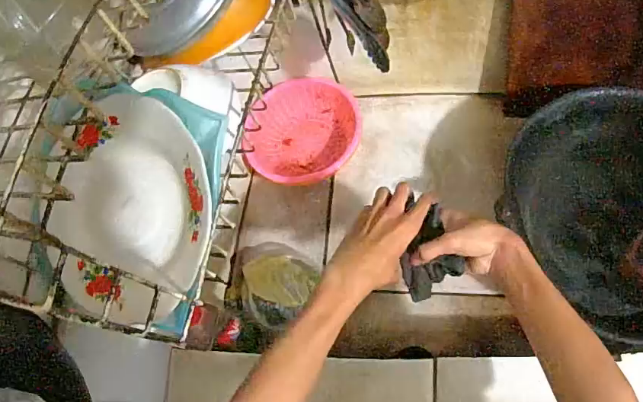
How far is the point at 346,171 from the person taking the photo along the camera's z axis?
86.0 centimetres

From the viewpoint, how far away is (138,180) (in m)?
0.41

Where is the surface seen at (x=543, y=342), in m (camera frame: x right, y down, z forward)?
(0.217, 0.136, 0.407)

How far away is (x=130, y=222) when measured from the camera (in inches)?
16.59

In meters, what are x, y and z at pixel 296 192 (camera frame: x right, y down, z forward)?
(-0.046, -0.016, 0.871)

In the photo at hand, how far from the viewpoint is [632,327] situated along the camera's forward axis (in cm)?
58.4

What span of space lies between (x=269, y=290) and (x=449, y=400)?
0.34 metres

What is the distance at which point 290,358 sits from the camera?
1.331 ft

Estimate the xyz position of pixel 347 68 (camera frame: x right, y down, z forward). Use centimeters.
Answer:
(4.6, -25.4, 86.5)

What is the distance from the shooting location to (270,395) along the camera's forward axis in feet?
1.25

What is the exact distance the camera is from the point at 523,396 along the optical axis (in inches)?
20.54

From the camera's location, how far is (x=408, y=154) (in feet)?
2.79

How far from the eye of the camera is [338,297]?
1.484 ft

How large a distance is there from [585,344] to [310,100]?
663 millimetres
